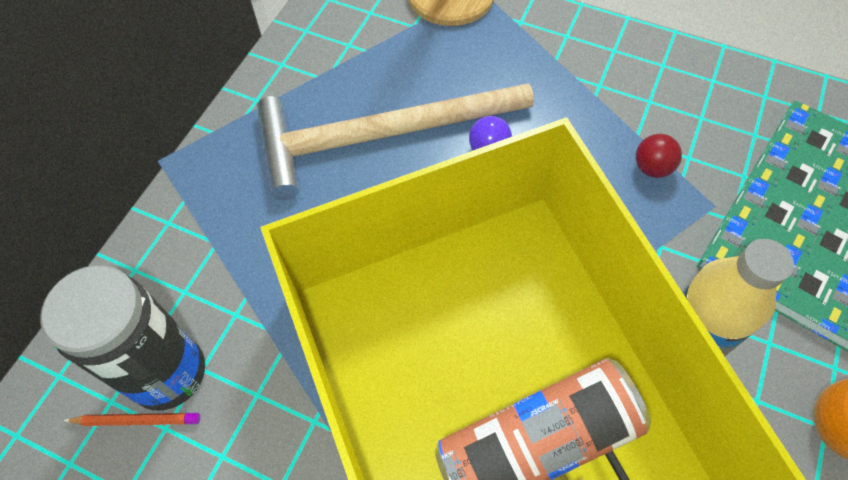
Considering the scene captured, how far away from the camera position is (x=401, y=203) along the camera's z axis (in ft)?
1.778

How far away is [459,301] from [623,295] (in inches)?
5.55

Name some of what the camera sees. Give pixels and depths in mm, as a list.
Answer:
- pencil (136, 419): 543 mm

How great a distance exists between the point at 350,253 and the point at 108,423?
0.241 m

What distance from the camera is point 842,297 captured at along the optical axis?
0.578m

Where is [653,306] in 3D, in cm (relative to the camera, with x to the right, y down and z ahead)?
(17.5, 5.1, 50.6)

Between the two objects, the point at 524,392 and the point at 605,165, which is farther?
the point at 605,165

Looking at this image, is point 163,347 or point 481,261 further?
point 481,261

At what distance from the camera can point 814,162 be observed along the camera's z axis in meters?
0.644

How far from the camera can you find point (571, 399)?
41.8 cm

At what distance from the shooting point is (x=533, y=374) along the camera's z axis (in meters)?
0.561

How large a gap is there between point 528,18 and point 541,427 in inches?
20.08

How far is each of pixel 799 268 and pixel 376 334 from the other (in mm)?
381

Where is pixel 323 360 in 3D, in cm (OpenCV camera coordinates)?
(-8.6, 10.3, 56.9)

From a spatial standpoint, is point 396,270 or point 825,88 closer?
point 396,270

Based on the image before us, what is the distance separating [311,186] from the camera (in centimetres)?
65.6

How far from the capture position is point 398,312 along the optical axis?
0.589m

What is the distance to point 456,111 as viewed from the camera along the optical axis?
2.198 ft
